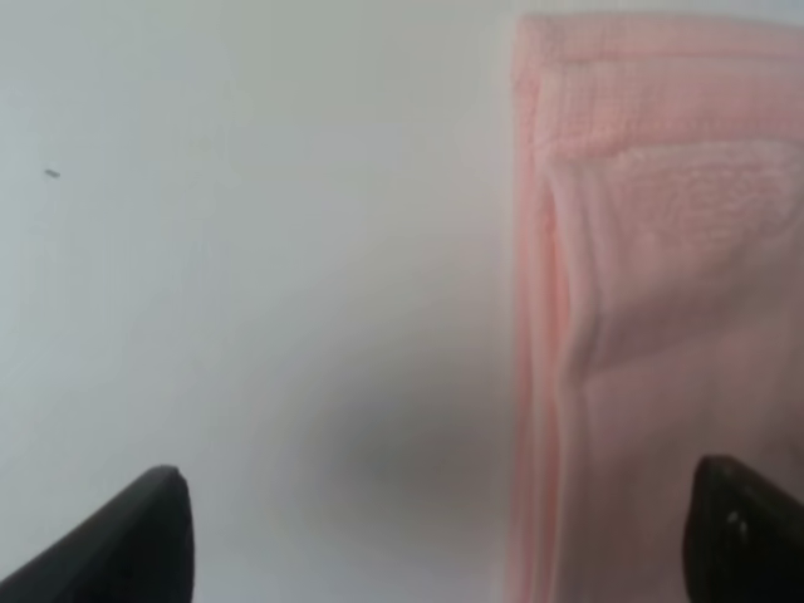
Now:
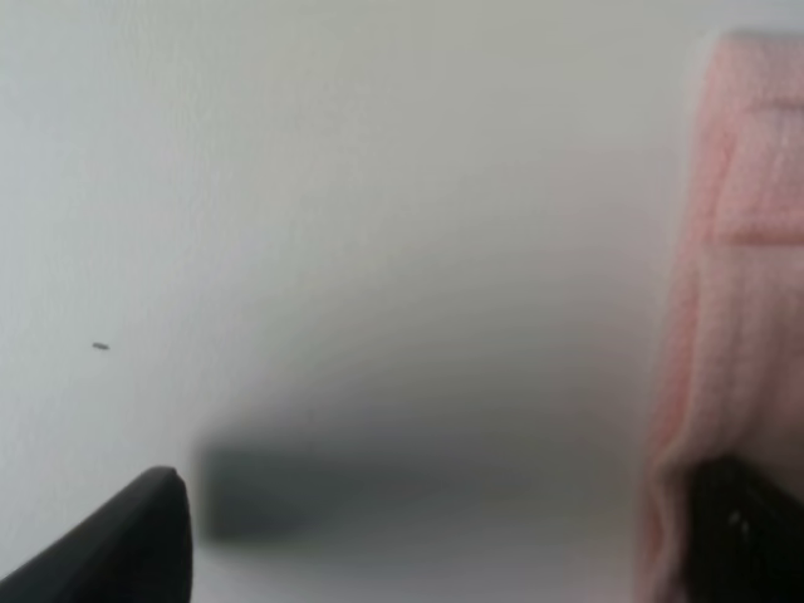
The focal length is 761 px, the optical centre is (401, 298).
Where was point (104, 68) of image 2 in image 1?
out of view
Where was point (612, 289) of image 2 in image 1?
[475, 182]
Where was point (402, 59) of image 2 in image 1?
out of view
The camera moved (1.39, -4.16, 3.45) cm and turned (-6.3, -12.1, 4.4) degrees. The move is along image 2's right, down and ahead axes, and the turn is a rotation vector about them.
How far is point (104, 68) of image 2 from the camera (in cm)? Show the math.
Same point in image 1: out of view, so can't triangulate
Depth by eye ≈ 10.9 cm
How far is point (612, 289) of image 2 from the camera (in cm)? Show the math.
Same point in image 1: (475, 182)
Lens distortion: small
Corrected for the turn = (475, 182) rotated by (6.3, 12.1, -4.4) degrees = (634, 75)
Parallax in y = 75 − 289 = -214 px
Pixels from centre = 75 − 298 = -223 px
Depth = (focal length × move down − pixels from centre × move ahead) ÷ parallax = (761 × (-4.16) − (-223) × 3.45) ÷ (-214) = (-3165.76 − (-769.35)) ÷ (-214) = -2396.41 ÷ (-214) = 11.2 cm
